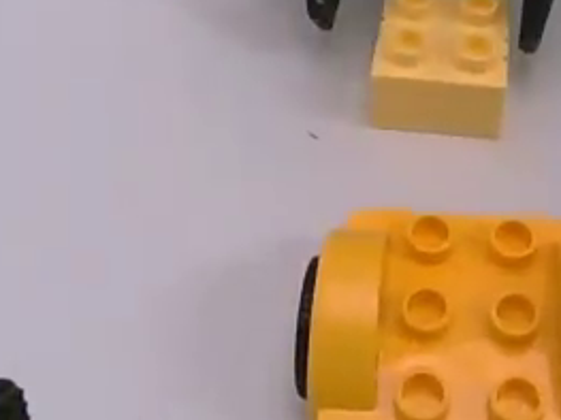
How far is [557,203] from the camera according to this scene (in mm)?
189

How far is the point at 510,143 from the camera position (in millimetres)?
200

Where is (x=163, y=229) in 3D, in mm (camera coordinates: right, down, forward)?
(-26, 4, 197)

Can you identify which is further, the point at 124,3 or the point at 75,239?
the point at 124,3

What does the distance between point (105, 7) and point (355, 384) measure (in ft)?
0.47

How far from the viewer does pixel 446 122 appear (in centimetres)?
20.0

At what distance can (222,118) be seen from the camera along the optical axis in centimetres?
21.4

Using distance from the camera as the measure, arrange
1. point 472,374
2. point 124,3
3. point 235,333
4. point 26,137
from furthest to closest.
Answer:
point 124,3
point 26,137
point 235,333
point 472,374

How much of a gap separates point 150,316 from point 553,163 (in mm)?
99

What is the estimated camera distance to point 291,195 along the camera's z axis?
198 millimetres

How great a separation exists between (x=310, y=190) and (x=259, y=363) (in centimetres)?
4.4

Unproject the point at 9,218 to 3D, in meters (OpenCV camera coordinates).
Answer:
(-0.060, 0.001, 0.202)

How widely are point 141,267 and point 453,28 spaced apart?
9.2 cm

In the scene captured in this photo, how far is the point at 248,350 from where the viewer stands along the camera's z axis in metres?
0.18

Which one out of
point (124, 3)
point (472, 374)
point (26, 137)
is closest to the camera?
point (472, 374)

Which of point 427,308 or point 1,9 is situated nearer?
point 427,308

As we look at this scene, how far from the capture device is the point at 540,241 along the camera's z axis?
0.16 m

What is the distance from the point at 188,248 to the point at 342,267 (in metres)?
0.05

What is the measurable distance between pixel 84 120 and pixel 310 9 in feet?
0.21

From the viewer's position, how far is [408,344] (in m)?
0.15

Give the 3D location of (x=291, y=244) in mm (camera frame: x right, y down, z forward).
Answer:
(3, 7, 191)

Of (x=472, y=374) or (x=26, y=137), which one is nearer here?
(x=472, y=374)

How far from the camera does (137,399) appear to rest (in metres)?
0.17
